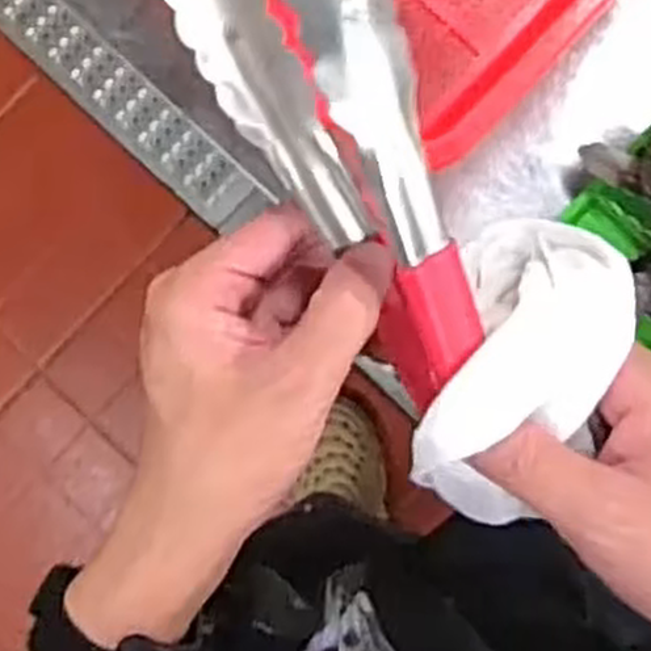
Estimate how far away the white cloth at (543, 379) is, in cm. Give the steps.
Edge pixels: (565, 225), (489, 525)
True span ≈ 11.3 cm
Apparent span = √((565 − 489)² + (525 − 225)²) = 309 px
Focal length ≈ 1050 px
Depth = focal length × true span / apparent span = 1050 × 11.3 / 309 = 38.4 cm
